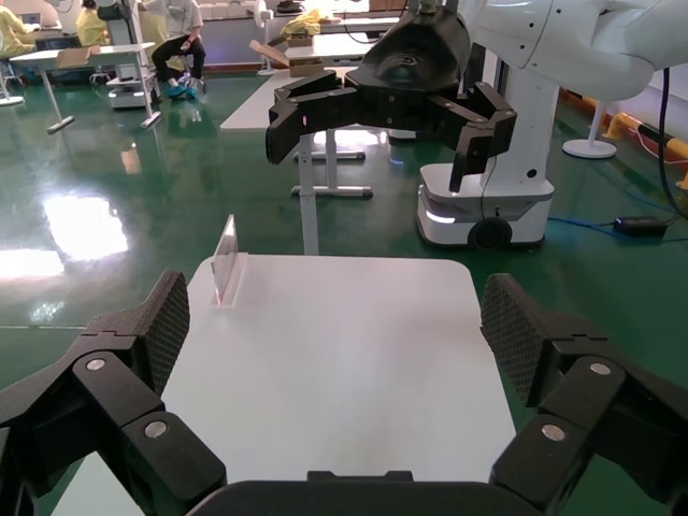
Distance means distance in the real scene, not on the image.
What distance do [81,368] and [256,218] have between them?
2554 mm

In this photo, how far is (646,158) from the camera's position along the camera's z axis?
123.51 inches

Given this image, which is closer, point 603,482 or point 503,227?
point 603,482

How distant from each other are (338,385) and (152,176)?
278.2 cm

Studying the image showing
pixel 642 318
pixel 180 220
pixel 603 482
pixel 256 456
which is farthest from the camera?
pixel 180 220

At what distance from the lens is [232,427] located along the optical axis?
0.577 m

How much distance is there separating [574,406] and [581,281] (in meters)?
2.039

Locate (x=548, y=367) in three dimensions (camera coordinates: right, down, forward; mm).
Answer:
(52, 28, 124)

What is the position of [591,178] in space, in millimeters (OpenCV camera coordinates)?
(1419, -455, 2803)

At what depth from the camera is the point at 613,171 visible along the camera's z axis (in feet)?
9.598

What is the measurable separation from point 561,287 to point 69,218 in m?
2.477

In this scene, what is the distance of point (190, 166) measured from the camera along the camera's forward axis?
318.9cm

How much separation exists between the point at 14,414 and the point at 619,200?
293.0cm

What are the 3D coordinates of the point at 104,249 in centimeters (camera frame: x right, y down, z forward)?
(-120.0, -4.1, 225.4)

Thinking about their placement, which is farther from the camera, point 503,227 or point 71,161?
point 71,161

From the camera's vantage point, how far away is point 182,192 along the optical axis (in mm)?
2838

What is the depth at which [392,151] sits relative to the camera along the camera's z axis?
3.405m

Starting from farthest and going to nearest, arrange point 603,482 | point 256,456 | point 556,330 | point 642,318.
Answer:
point 642,318
point 603,482
point 256,456
point 556,330

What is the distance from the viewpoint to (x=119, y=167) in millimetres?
3132

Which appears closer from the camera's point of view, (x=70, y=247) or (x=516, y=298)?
(x=516, y=298)

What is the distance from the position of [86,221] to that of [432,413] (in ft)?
8.003

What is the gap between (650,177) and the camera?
2865 mm

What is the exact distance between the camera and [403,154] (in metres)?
3.360
